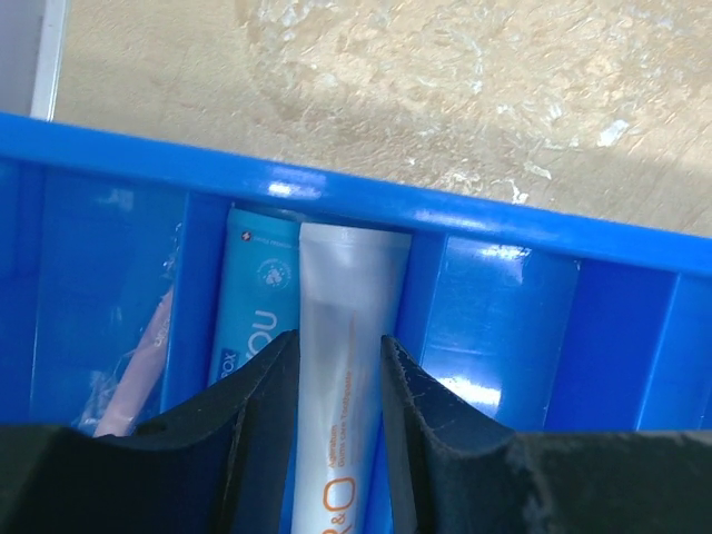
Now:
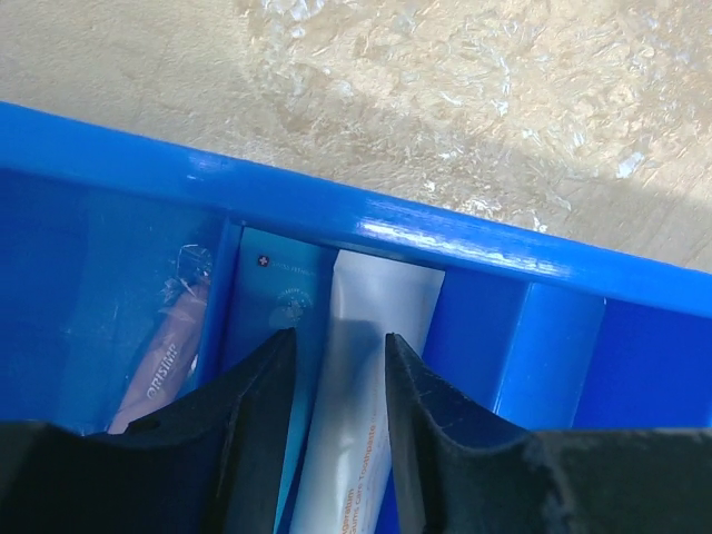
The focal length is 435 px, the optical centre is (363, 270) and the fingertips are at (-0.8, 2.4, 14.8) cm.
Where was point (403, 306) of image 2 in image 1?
[373, 271]
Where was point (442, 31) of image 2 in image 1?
[415, 23]
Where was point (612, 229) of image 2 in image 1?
[596, 196]
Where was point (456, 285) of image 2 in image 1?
[421, 244]
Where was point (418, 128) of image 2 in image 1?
[397, 110]
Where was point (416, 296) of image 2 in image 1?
[385, 261]
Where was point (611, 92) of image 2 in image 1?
[588, 64]
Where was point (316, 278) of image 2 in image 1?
[292, 249]
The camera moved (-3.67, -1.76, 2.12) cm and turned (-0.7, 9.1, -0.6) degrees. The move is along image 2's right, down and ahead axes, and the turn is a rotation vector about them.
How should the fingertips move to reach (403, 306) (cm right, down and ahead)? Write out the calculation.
Match in image 1: (373, 271)
Lens distortion: small
Corrected for the turn = (373, 271) rotated by (0.7, -9.1, 0.6) degrees = (304, 265)
Disparity in x = 304 − 403 = -99 px
Pixels from centre = 304 − 363 = -59 px
Depth = (focal length × move right − pixels from centre × move ahead) ÷ disparity = (435 × (-3.67) − (-59) × 2.12) ÷ (-99) = (-1596.45 − (-125.08)) ÷ (-99) = -1471.37 ÷ (-99) = 14.9 cm
Right of the camera = (x − centre x) × depth ÷ focal length = (403 − 363) × 14.9 ÷ 435 = 1.4 cm
Down from the camera = (y − centre y) × depth ÷ focal length = (306 − 270) × 14.9 ÷ 435 = 1.2 cm
From the fingertips = (right, down, depth) − fingertips = (1.4, 1.2, 14.9) − (-0.8, 2.4, 14.8) = (2.2, -1.2, 0.1) cm
Would closing now pinch that exact spot? maybe
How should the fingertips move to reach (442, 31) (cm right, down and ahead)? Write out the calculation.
Match in image 1: (415, 23)
Lens distortion: small
Corrected for the turn = (415, 23) rotated by (0.7, -9.1, 0.6) degrees = (348, 18)
Disparity in x = 348 − 442 = -94 px
Pixels from centre = 348 − 363 = -15 px
Depth = (focal length × move right − pixels from centre × move ahead) ÷ disparity = (435 × (-3.67) − (-15) × 2.12) ÷ (-94) = (-1596.45 − (-31.8)) ÷ (-94) = -1564.65 ÷ (-94) = 16.6 cm
Right of the camera = (x − centre x) × depth ÷ focal length = (442 − 363) × 16.6 ÷ 435 = 3.0 cm
Down from the camera = (y − centre y) × depth ÷ focal length = (31 − 270) × 16.6 ÷ 435 = -9.1 cm
From the fingertips = (right, down, depth) − fingertips = (3.0, -9.1, 16.6) − (-0.8, 2.4, 14.8) = (3.8, -11.5, 1.8) cm
Would closing now pinch that exact spot? no
